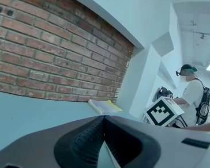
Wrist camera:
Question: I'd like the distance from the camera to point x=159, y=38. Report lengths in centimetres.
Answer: 71.3 centimetres

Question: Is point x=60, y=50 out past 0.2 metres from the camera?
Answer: yes

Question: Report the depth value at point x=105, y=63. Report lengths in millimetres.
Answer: 731 millimetres

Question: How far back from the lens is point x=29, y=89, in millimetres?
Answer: 428 millimetres

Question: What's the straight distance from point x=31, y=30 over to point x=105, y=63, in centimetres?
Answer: 57.8 centimetres

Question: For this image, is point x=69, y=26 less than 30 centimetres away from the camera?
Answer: no

